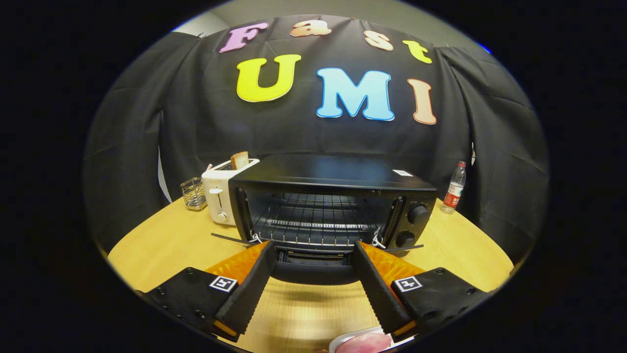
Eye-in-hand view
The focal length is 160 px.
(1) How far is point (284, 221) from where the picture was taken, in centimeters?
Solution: Its depth is about 30.8 centimeters.
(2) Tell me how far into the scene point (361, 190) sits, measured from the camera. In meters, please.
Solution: Depth: 0.200 meters.
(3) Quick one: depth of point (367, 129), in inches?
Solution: Approximately 25.3 inches.
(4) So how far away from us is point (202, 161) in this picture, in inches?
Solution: Around 24.7 inches.
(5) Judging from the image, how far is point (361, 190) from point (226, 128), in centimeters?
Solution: It's about 67.8 centimeters.
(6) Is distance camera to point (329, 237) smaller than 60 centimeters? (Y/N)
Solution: Y
